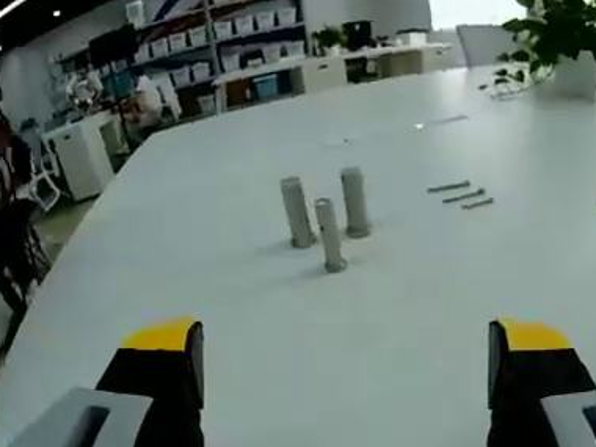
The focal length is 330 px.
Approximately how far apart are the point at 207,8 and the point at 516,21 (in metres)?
4.99

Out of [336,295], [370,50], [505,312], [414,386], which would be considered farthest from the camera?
[370,50]

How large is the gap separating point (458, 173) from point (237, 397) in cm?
34.6

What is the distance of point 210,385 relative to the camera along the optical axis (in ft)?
0.64

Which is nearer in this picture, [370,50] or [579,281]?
[579,281]

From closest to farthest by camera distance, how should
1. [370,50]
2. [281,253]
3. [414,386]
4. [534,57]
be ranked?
1. [414,386]
2. [281,253]
3. [534,57]
4. [370,50]

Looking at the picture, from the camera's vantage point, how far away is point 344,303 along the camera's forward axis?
0.791 feet

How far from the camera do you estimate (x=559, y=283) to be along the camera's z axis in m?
0.19

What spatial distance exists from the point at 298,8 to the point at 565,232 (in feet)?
18.07

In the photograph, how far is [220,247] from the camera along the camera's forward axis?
1.124 ft

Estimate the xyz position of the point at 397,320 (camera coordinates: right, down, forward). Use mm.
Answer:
(66, 68, 214)

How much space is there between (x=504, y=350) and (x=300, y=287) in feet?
0.64

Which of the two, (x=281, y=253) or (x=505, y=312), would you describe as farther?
(x=281, y=253)

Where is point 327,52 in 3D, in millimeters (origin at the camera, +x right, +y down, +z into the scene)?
(273, -1768, 3124)

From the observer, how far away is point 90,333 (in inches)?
9.90

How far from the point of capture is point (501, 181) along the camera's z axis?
0.33 metres

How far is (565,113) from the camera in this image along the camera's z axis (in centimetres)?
48.8

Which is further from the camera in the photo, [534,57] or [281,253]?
[534,57]

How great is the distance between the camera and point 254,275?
29.1cm

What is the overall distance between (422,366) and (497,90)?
835 mm

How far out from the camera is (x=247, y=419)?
171mm

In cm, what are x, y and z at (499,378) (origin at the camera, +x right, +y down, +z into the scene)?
(5.5, 4.7, 7.5)

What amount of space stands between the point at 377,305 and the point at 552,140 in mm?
418
